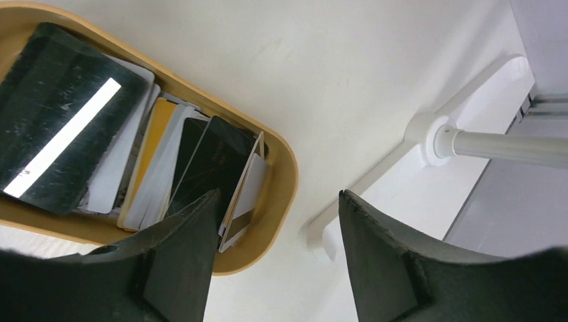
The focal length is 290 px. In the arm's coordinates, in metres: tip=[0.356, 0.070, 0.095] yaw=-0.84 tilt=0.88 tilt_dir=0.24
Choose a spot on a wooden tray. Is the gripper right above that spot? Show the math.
Wooden tray: at (95, 231)
Spot straight below the gripper: (237, 176)
Gap right in the image ≈ -0.087 m
Gap up in the image ≈ -0.023 m
Image right, in the arm's axes = (cos(yaw), sin(yaw)) = (cos(-0.84), sin(-0.84)) = (0.667, -0.745)
Image up, in the arm's axes = (-sin(yaw), cos(yaw)) = (0.745, 0.667)
Move = gap right × image right + gap up × image up = -0.087 × (0.667, -0.745) + (-0.023) × (0.745, 0.667) = (-0.075, 0.049) m
Goal = tip + move = (0.356, 0.070) + (-0.075, 0.049) = (0.281, 0.119) m
Distance to move = √((-0.075)² + 0.049²) = 0.090 m
Lined up (within 0.02 m)? 0.090 ≥ 0.02, so no
